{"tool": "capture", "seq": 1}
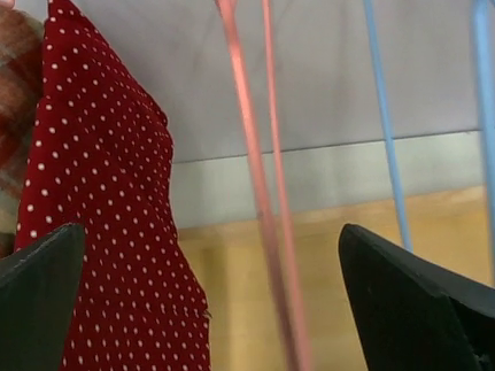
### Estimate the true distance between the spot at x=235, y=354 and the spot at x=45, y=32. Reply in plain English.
40.7 cm or so.

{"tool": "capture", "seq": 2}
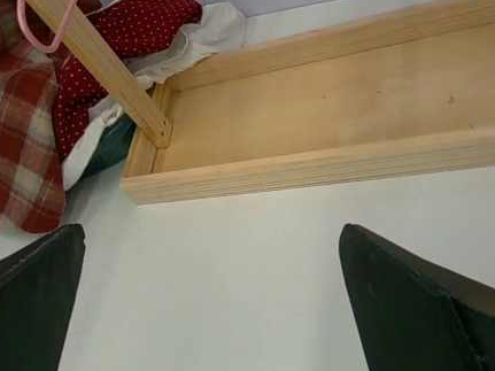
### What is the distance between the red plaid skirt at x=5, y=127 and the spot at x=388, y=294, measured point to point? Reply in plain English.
Roughly 61.1 cm.

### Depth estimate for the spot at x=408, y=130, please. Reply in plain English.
Around 56.2 cm.

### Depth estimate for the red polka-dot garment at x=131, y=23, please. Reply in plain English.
It's 66.7 cm away.

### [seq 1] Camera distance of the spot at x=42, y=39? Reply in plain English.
It's 32.1 cm away.

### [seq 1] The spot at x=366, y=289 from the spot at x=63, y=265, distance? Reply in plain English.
About 8.6 cm apart.

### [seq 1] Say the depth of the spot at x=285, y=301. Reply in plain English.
It's roughly 54.3 cm from the lens.

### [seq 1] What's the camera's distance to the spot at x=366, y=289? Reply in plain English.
Depth: 12.8 cm.

